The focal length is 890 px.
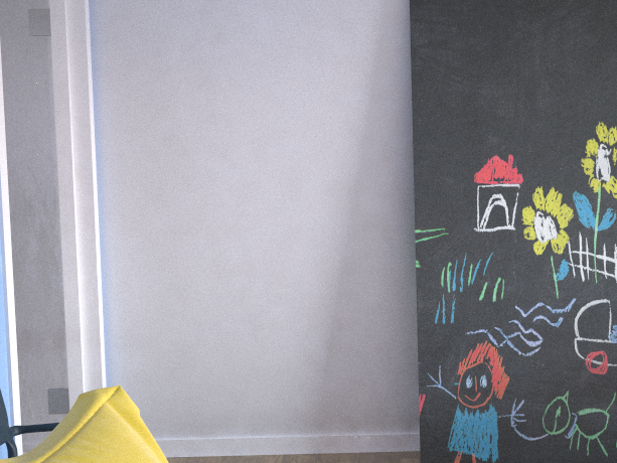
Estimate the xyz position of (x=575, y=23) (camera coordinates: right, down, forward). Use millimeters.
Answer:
(1066, -830, 3534)

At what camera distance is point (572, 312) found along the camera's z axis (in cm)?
349

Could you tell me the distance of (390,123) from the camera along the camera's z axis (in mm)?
3642

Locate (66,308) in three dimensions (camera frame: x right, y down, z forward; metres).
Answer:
(-0.96, 0.31, 3.61)

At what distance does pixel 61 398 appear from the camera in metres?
3.63

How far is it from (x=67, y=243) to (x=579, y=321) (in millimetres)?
2057

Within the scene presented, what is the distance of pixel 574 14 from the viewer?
139 inches

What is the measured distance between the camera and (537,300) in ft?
11.5

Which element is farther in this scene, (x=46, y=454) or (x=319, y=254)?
(x=319, y=254)

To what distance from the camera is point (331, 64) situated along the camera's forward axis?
143 inches

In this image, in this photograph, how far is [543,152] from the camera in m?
3.52

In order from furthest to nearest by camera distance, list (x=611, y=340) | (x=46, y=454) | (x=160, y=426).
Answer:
(x=160, y=426), (x=611, y=340), (x=46, y=454)

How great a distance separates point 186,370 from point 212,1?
1515mm

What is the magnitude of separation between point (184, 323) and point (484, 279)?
1245mm

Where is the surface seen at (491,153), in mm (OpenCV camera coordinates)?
(730, -311, 3527)

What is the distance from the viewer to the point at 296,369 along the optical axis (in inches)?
146

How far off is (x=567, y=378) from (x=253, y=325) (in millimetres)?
1292

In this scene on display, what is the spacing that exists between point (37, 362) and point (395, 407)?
1467 mm

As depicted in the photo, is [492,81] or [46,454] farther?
[492,81]

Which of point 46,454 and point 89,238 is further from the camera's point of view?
point 89,238

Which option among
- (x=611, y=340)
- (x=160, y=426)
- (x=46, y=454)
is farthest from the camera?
(x=160, y=426)

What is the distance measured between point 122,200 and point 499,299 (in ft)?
5.19

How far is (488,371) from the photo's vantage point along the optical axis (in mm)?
3497
